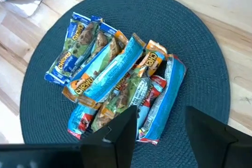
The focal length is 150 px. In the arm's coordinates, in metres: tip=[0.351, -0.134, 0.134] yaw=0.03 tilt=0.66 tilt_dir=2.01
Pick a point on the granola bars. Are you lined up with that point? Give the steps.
Granola bars: pixel (121, 82)
Spot straight below the gripper: (179, 118)
Gap right in the picture ≈ -0.082 m
Gap up in the picture ≈ 0.053 m
Picture right, in the arm's axes = (cos(yaw), sin(yaw)) = (cos(0.03), sin(0.03)) = (1.000, 0.030)
Picture up, in the arm's axes = (-sin(yaw), cos(yaw)) = (-0.030, 1.000)
Move = gap right * picture right + gap up * picture up = -0.082 * (1.000, 0.030) + 0.053 * (-0.030, 1.000) = (-0.084, 0.051) m
Target = tip + move = (0.351, -0.134) + (-0.084, 0.051) = (0.267, -0.083) m
Length of the move = sqrt((-0.084)^2 + 0.051^2) = 0.098 m
Lined up (within 0.02 m)? 0.098 >= 0.02, so no
